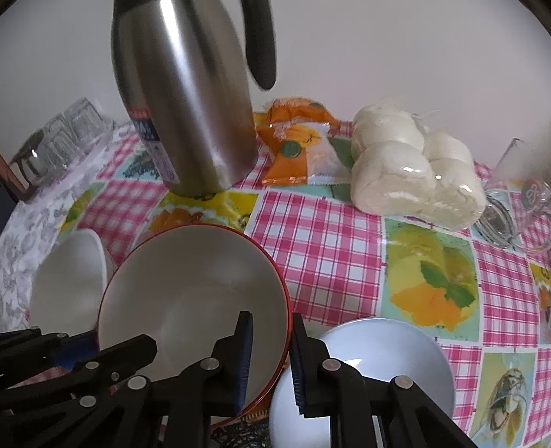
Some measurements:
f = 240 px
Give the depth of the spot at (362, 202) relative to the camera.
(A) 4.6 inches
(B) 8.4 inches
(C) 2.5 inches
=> B
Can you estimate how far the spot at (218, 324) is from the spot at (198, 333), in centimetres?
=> 1.7 centimetres
